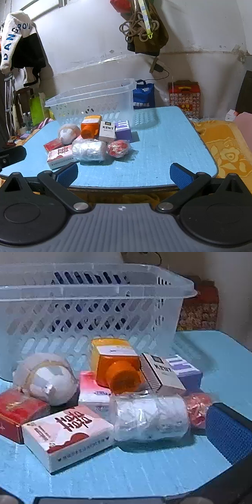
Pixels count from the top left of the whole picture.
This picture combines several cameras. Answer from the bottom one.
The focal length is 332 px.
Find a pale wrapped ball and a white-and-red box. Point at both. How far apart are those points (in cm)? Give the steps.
Pale wrapped ball: pixel (47, 377), depth: about 32.5 cm
White-and-red box: pixel (69, 435), depth: about 27.2 cm
Gap across the image: about 5.0 cm
Depth gap = 32.5 - 27.2 = 5.3 cm
Distance = sqrt(gap across the image^2 + depth gap^2) = sqrt(5.0^2 + 5.3^2) = 7.3 cm
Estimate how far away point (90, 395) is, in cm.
33.5
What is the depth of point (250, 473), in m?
0.067
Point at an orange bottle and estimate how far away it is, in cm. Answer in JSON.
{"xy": [116, 365], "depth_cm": 33.8}
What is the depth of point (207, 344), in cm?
55.4
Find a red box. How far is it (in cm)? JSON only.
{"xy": [15, 410], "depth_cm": 30.9}
